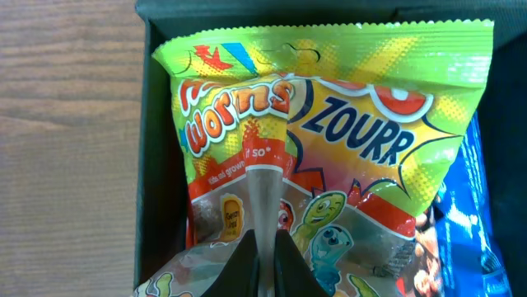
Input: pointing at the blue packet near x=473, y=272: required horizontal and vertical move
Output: right by 10.6 centimeters, down by 4.4 centimeters
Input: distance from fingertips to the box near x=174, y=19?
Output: ~10.6 centimeters
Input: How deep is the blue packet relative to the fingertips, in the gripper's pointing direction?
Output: ~2.3 centimeters
